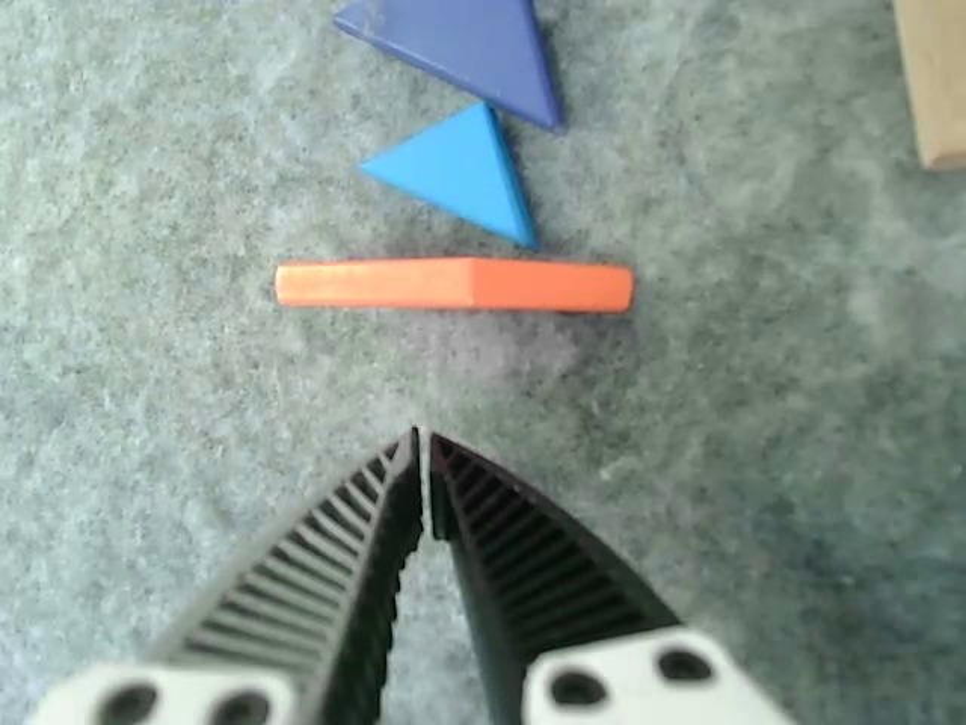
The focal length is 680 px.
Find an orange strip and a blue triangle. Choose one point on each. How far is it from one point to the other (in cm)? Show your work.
Orange strip: at (455, 286), depth ≈ 13.7 cm
Blue triangle: at (455, 168), depth ≈ 16.6 cm
Gap across the image ≈ 3.2 cm
Depth gap = 16.6 - 13.7 = 2.9 cm
Total distance = sqrt(gap across the image^2 + depth gap^2) = sqrt(3.2^2 + 2.9^2) = 4.3 cm
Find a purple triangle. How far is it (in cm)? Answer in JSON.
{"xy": [461, 37], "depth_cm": 16.6}
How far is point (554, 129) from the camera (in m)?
0.162
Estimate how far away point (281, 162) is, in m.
0.195
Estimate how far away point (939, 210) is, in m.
0.137
